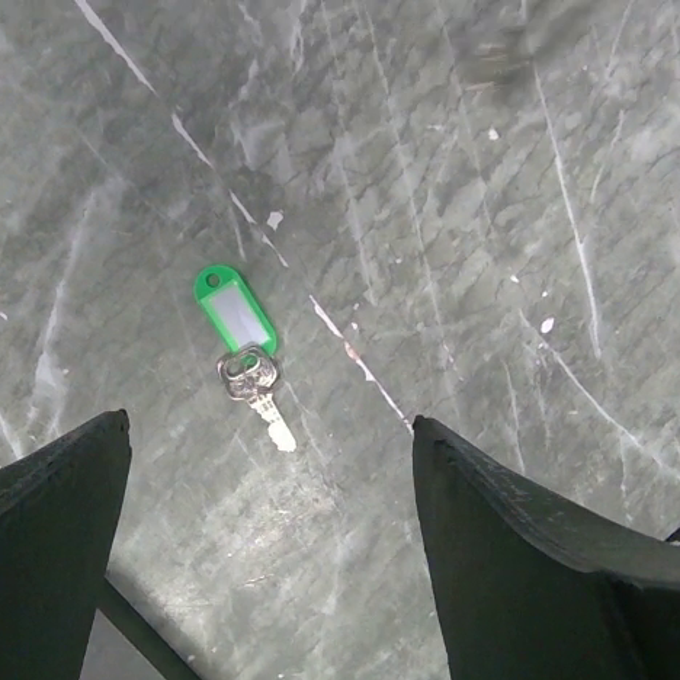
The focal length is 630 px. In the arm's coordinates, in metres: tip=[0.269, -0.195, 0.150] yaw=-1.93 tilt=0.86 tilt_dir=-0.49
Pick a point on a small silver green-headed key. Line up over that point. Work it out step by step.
Small silver green-headed key: pixel (247, 366)
Spot straight below the gripper: (235, 378)
Error right in the image ≈ 0.005 m
Error up in the image ≈ 0.005 m
Image right, in the arm's axes = (cos(yaw), sin(yaw)) = (cos(-1.93), sin(-1.93)) = (-0.352, -0.936)
Image up, in the arm's axes = (-sin(yaw), cos(yaw)) = (0.936, -0.352)
Move = error right · image right + error up · image up = 0.005 · (-0.352, -0.936) + 0.005 · (0.936, -0.352) = (0.003, -0.006) m
Goal = tip + move = (0.269, -0.195) + (0.003, -0.006) = (0.272, -0.201) m
Length of the move = √(0.003² + (-0.006)²) = 0.007 m
Lined up before moving (within 0.02 m)? 0.007 < 0.02, so yes
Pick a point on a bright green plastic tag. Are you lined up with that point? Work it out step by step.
Bright green plastic tag: pixel (225, 298)
Spot straight below the gripper: (235, 378)
Error right in the image ≈ -0.005 m
Error up in the image ≈ 0.036 m
Image right, in the arm's axes = (cos(yaw), sin(yaw)) = (cos(-1.93), sin(-1.93)) = (-0.352, -0.936)
Image up, in the arm's axes = (-sin(yaw), cos(yaw)) = (0.936, -0.352)
Move = error right · image right + error up · image up = -0.005 · (-0.352, -0.936) + 0.036 · (0.936, -0.352) = (0.035, -0.008) m
Goal = tip + move = (0.269, -0.195) + (0.035, -0.008) = (0.304, -0.203) m
Length of the move = √(0.035² + (-0.008)²) = 0.036 m
Lined up (within 0.02 m)? 0.036 ≥ 0.02, so no
